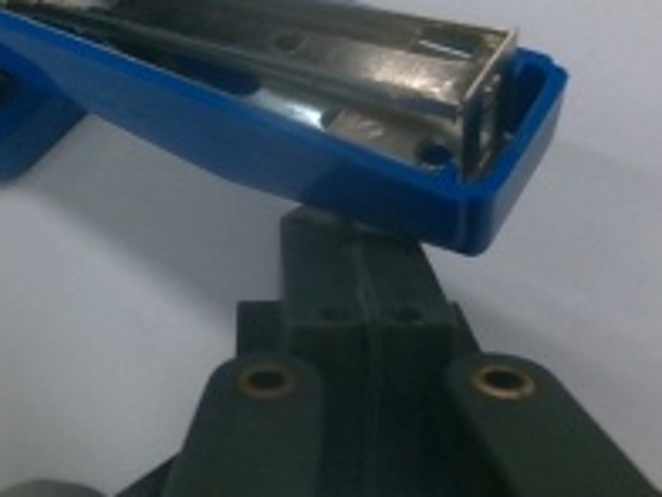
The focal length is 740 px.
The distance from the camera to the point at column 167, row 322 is 12.1 cm.
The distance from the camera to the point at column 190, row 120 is 8.4 cm.
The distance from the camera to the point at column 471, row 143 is 7.7 cm.
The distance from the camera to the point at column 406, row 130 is 7.8 cm.
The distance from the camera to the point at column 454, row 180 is 7.5 cm.
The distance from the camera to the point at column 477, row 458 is 6.3 cm.
